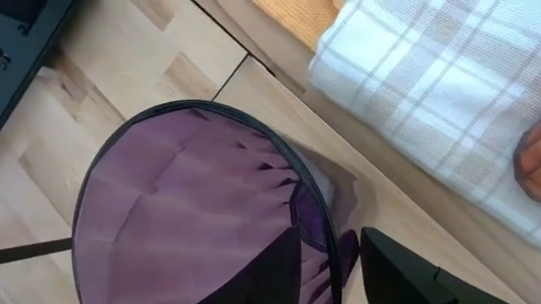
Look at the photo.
The white checked cloth near column 451, row 71 sits on which side of the fingers, left or right?
Right.
In the camera on the hand, the white checked cloth near column 451, row 71 is how much up or down from the gripper center line?
Up 2.0 inches.
how far ahead along the gripper direction is the white checked cloth near column 451, row 71
5.6 inches.
